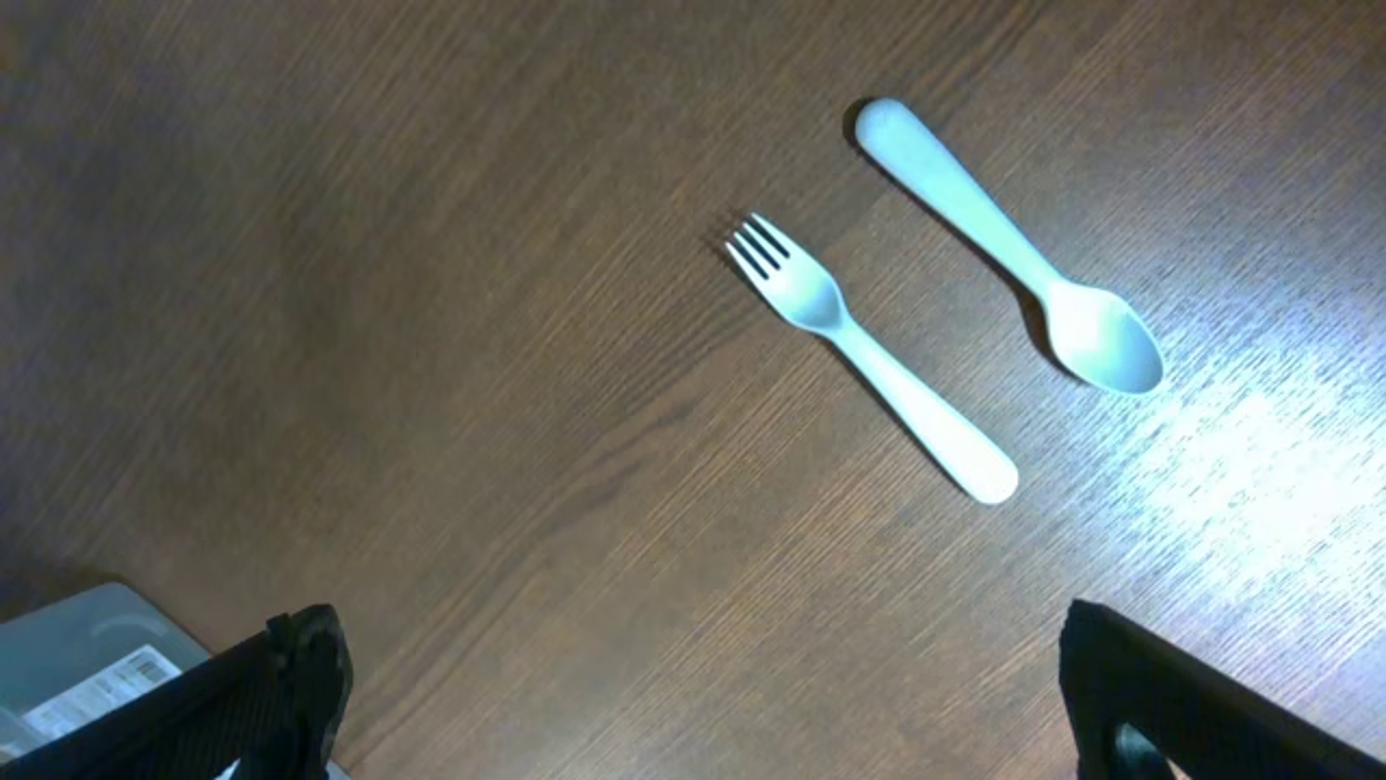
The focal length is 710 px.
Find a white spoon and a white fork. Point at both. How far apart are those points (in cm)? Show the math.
White spoon: pixel (1105, 345), depth ≈ 28.3 cm
White fork: pixel (795, 284), depth ≈ 29.2 cm
Gap across the image ≈ 12.7 cm
Depth gap = 29.2 - 28.3 = 0.9 cm
Straight-line distance = √(gap across the image² + depth gap²) = √(12.7² + 0.9²) = 12.7 cm
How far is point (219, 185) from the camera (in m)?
0.310
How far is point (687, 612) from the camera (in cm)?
32.4
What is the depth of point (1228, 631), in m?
0.305
